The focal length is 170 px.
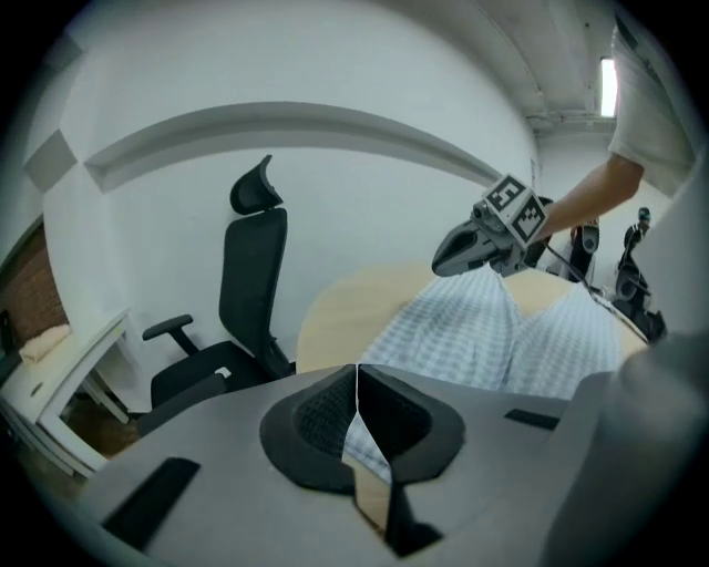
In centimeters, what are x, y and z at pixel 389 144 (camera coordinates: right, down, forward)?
(21.0, -86.8, 86.5)

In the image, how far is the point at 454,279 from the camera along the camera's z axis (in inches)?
19.55

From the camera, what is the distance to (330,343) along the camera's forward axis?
0.27 m

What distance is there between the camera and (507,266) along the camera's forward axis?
23.2 cm

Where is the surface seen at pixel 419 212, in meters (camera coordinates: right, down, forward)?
(0.451, -0.504, 1.099)

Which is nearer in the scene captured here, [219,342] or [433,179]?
[219,342]

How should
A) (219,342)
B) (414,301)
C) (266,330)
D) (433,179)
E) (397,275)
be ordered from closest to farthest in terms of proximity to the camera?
1. (414,301)
2. (266,330)
3. (397,275)
4. (219,342)
5. (433,179)

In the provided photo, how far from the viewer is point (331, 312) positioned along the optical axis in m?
0.37

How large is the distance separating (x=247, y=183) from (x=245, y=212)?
0.450 ft

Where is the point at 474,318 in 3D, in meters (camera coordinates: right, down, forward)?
(0.244, 0.073, 0.299)

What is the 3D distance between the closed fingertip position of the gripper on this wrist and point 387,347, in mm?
160

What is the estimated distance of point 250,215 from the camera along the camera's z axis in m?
0.57

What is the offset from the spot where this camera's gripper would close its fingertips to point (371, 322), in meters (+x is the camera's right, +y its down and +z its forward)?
(0.023, 0.025, 0.212)

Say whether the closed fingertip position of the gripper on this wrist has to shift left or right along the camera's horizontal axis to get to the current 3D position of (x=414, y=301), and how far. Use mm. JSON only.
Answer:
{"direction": "right", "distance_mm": 133}

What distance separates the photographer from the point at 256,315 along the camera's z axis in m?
0.44

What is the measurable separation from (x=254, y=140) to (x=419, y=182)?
1032mm

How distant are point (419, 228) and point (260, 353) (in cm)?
118.6

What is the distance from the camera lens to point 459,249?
0.905 ft

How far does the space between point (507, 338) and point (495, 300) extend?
159 mm

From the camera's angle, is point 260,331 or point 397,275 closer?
point 260,331

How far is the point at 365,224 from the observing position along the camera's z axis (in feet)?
3.13

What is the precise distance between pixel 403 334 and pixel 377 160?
1.01 m

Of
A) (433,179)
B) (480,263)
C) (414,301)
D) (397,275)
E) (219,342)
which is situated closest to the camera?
(480,263)

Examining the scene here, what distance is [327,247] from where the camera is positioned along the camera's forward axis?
900 millimetres

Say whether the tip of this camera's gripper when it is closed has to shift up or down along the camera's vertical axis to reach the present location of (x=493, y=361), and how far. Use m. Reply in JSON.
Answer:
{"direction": "down", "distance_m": 0.063}

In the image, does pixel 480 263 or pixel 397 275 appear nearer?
pixel 480 263

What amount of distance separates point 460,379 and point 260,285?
1.599 feet
